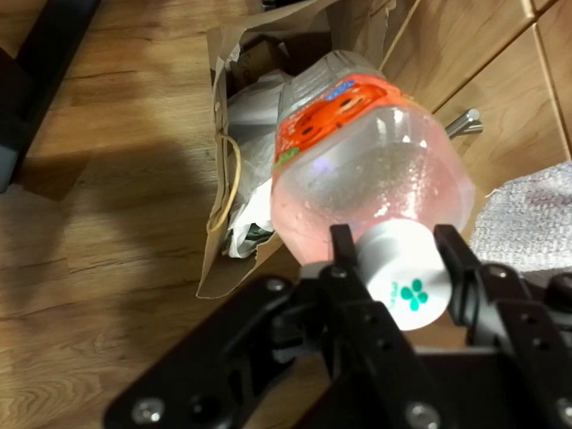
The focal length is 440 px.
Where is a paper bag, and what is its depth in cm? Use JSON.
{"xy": [354, 19], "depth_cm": 49.8}
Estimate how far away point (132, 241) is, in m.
0.89
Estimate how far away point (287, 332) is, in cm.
11.8
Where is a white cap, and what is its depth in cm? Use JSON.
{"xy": [402, 269], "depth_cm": 15.2}
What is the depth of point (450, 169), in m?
0.19
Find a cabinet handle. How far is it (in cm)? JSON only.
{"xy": [466, 126], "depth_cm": 35.8}
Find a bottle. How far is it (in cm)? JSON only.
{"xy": [368, 173], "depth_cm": 19.1}
